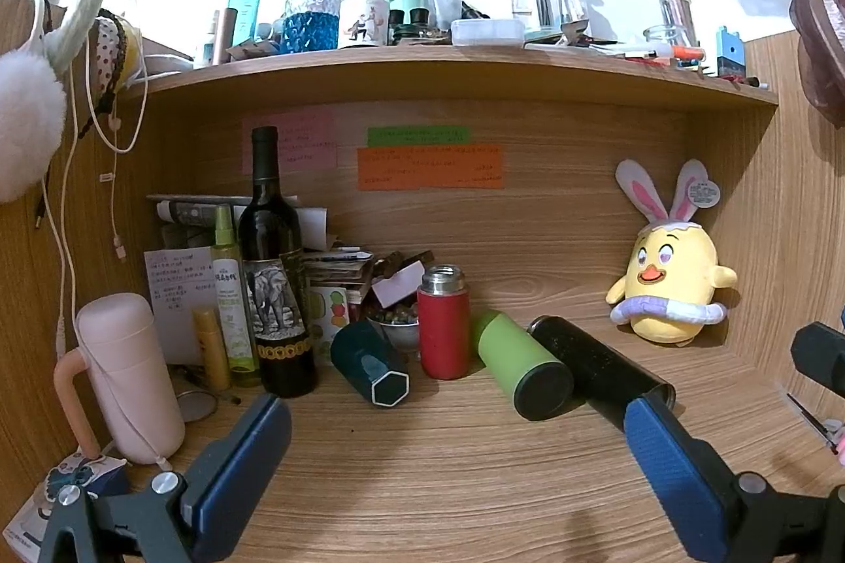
<question>I need the width of the red cup near x=443, y=321. Reply in plain English.</question>
<answer>Best guess: 6cm.</answer>
<question>Which has the lower depth value, the yellow plush chick near x=672, y=285 or the spray bottle near x=227, y=298? Reply in plain English.</question>
<answer>The spray bottle, it seems.</answer>
<question>between the black cup near x=600, y=368 and the pink jug near x=126, y=377 which is further from camera
Reply in plain English.</question>
<answer>The black cup is further away.</answer>
<question>Who's farther from the camera here, the wooden desk near x=427, y=482 or the wine bottle near x=276, y=278? Reply in plain English.</question>
<answer>The more distant is the wine bottle.</answer>
